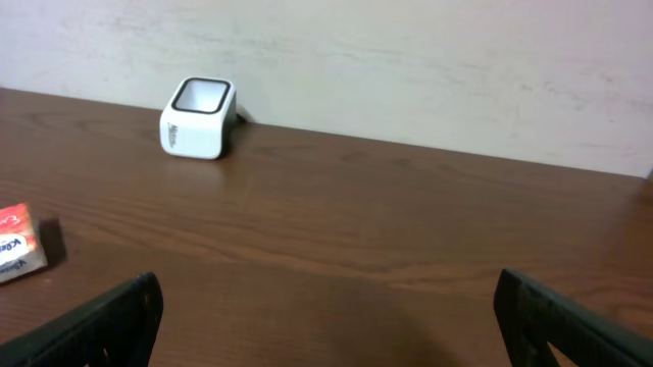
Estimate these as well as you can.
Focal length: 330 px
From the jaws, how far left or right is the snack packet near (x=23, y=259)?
Left by 9.7 in

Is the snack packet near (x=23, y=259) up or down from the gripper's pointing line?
Down

